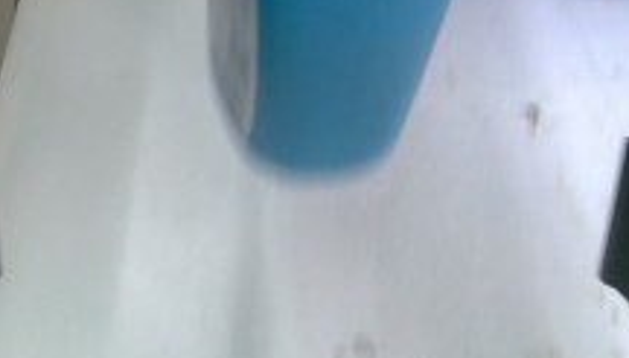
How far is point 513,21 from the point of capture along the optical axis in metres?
0.341

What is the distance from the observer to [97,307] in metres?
0.240

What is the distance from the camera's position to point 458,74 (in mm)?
319

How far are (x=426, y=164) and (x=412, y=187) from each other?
0.014 m

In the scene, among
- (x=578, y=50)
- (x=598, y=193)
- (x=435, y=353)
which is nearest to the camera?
(x=435, y=353)

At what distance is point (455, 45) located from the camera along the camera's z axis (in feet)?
1.076

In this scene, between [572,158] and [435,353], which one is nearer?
[435,353]

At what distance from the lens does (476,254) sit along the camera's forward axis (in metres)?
0.273

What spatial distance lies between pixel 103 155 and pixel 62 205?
28 millimetres

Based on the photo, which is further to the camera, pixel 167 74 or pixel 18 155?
pixel 167 74

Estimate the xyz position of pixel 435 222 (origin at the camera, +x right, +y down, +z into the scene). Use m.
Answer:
(0.050, 0.018, 0.277)

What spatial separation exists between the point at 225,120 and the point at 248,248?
6.4cm

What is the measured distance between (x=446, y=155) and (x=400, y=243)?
0.050m

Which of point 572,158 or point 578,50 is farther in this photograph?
point 578,50

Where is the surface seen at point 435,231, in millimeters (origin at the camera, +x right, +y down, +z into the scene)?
(49, 21, 275)

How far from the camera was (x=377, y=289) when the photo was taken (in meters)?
0.260

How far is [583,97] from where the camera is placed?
32.1 cm

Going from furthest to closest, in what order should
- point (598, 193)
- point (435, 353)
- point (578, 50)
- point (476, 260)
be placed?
point (578, 50) → point (598, 193) → point (476, 260) → point (435, 353)

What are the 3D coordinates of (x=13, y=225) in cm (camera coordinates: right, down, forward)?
(-12.5, 2.0, 25.1)

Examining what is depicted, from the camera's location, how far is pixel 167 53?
30.2cm

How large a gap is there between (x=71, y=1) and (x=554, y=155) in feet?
0.816

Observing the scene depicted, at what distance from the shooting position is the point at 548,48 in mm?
335

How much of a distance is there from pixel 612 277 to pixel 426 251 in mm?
168
